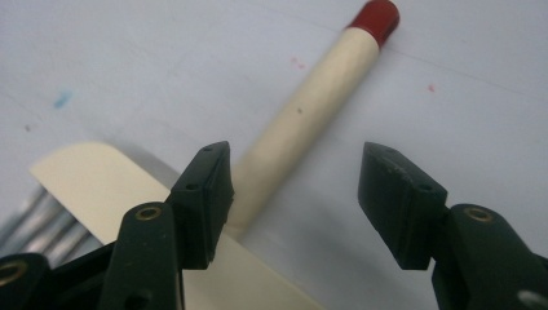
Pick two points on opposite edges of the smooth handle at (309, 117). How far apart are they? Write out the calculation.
Physical span ≈ 2.2 cm
Endpoints: (289, 101), (323, 128)
Span in pixels = sqrt((323 - 289)^2 + (128 - 101)^2) = 43 px
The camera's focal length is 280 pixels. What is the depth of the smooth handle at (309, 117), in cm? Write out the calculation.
Depth = focal length * physical span / span in pixels = 280 * 2.2 / 43 = 14.3 cm
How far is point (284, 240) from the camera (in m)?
0.122
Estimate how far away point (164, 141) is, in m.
0.146
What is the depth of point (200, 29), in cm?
17.9
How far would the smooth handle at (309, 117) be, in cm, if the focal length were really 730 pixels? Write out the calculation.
Depth = focal length * physical span / span in pixels = 730 * 2.2 / 43 = 37.3 cm
